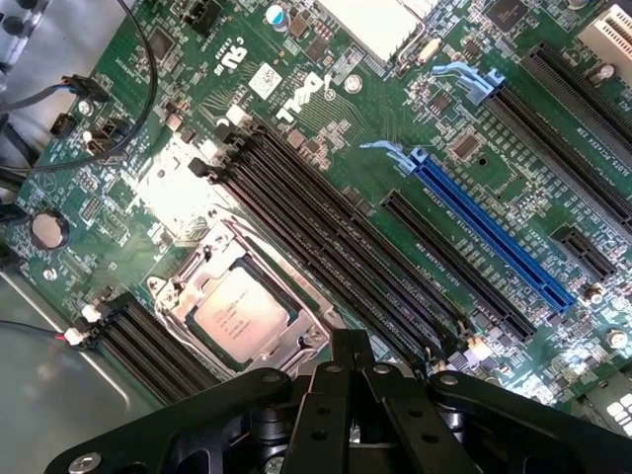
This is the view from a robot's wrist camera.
**What's the depth to the motherboard seen at 396,129 (cm)?**
18 cm.

**Estimate how far from the lens the cpu seen at 239,314 is. (Unit: cm)**
20 cm.

**Along the viewing direction, how far away is the spot at 142,332 (cm)?**
22 cm.

**Depth to the spot at 430,262, please. (Unit: cm)**
18 cm.

**Can you measure the spot at 142,332 to the cpu seen at 239,314 (cm)?**
6 cm.

